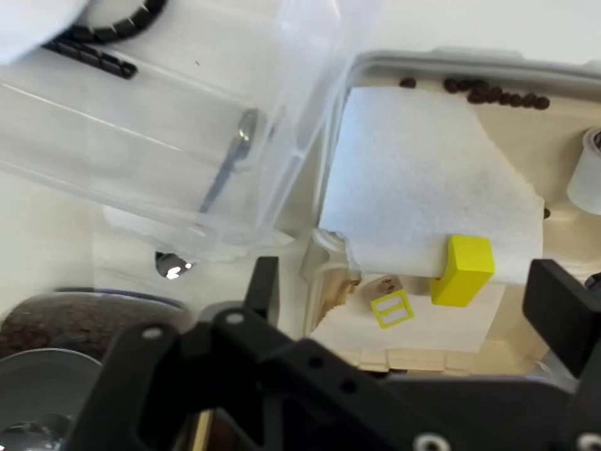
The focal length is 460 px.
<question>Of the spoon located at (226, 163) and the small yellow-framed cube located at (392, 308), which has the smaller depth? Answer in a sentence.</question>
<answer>Pretty sure it's the spoon.</answer>
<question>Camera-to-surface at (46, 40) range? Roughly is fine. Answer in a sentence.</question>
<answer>Its depth is about 27cm.</answer>
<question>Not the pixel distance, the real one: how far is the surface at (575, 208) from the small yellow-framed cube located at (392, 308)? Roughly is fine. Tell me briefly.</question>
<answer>Just about 17cm.</answer>
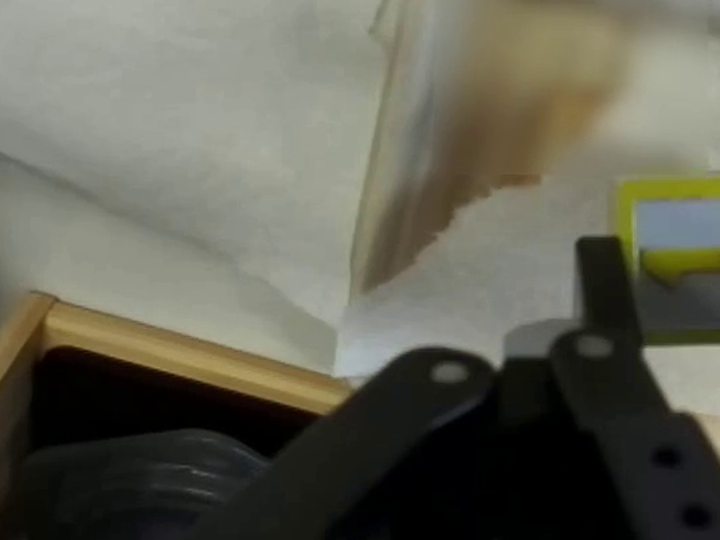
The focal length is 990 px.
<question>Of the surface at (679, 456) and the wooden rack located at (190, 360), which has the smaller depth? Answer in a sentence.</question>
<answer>Pretty sure it's the surface at (679, 456).</answer>
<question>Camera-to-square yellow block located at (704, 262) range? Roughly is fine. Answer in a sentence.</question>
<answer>Its depth is about 16cm.</answer>
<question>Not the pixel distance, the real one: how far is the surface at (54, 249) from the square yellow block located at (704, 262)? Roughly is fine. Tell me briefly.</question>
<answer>Just about 18cm.</answer>
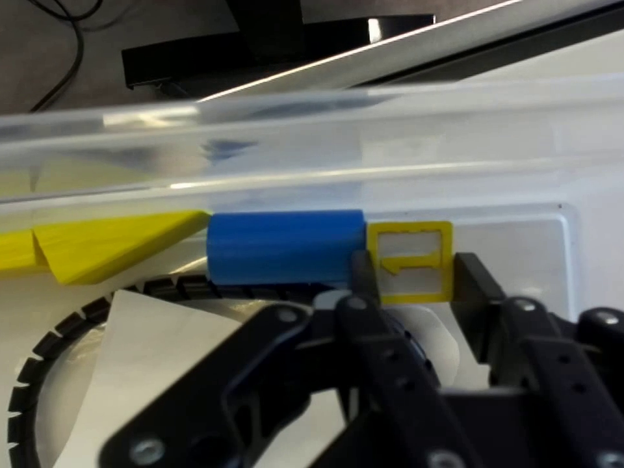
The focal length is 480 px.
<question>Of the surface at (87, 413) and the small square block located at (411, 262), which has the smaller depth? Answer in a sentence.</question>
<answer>Pretty sure it's the small square block located at (411, 262).</answer>
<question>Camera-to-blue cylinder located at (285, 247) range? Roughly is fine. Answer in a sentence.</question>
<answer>Its depth is about 18cm.</answer>
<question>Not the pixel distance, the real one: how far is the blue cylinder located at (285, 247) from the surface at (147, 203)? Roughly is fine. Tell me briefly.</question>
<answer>Just about 5cm.</answer>
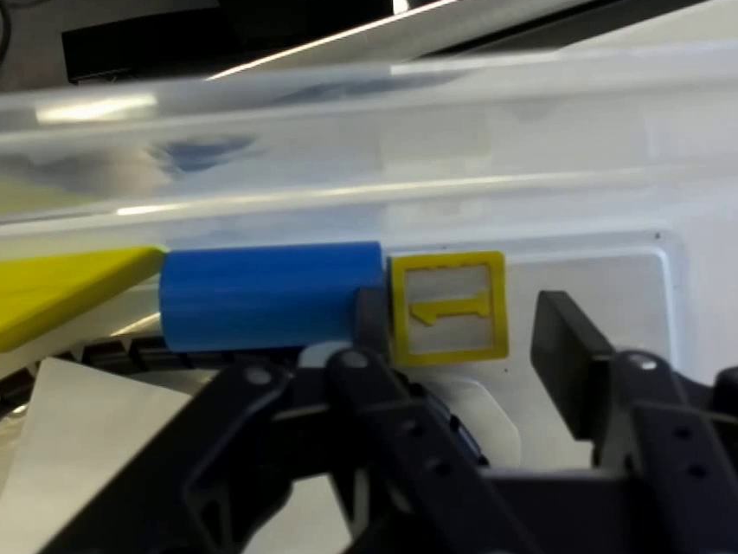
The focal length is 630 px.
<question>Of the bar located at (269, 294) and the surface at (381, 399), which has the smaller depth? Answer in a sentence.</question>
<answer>Pretty sure it's the surface at (381, 399).</answer>
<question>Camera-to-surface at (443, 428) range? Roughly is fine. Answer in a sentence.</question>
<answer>Its depth is about 10cm.</answer>
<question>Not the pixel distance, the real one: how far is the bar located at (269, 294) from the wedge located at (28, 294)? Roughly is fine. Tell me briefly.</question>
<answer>Just about 6cm.</answer>
